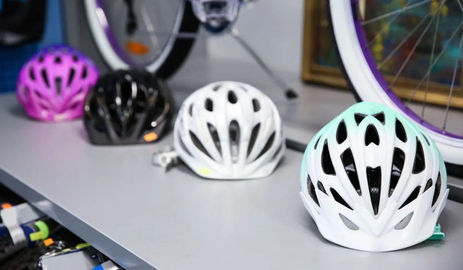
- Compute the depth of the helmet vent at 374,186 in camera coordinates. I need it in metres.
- I'd say 1.07 meters.
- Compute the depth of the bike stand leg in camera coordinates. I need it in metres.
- It's roughly 1.69 meters from the lens.
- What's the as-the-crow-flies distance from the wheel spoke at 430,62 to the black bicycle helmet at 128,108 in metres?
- I get 0.61 meters.
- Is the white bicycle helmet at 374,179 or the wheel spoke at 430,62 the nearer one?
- That's the white bicycle helmet.
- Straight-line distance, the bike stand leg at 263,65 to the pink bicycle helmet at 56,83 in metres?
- My estimate is 0.47 meters.
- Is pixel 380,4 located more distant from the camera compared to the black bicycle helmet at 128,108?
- yep
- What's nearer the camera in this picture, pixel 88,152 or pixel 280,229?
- Should be pixel 280,229.
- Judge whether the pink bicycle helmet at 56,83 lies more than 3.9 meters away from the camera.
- nope
